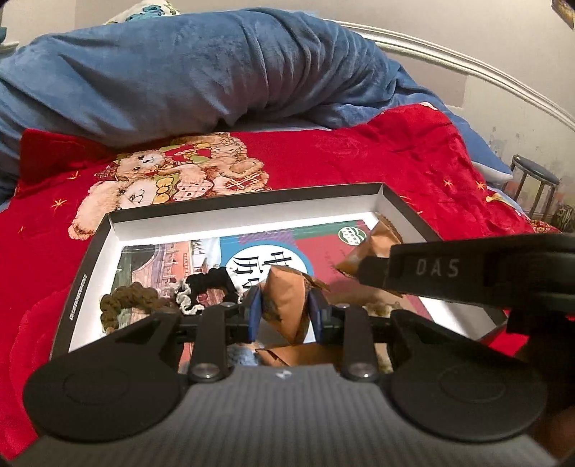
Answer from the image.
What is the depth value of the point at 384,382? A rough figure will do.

approximately 0.06 meters

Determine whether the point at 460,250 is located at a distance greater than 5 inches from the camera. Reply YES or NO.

NO

